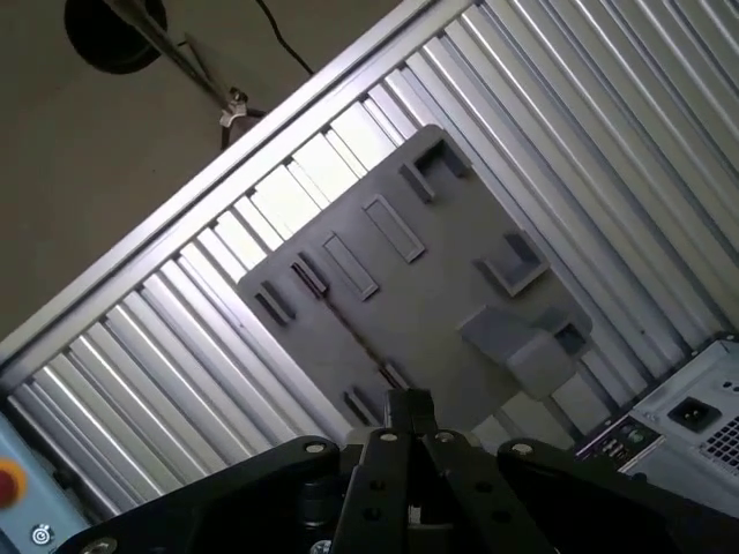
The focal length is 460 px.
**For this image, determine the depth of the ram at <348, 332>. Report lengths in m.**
0.366m.

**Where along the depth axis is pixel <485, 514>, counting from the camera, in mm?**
78mm.

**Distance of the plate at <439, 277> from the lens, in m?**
0.365m.

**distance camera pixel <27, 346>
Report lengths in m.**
0.369m.

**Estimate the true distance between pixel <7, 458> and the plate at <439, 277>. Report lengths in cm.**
34.9cm.

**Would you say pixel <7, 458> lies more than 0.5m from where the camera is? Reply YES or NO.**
NO.

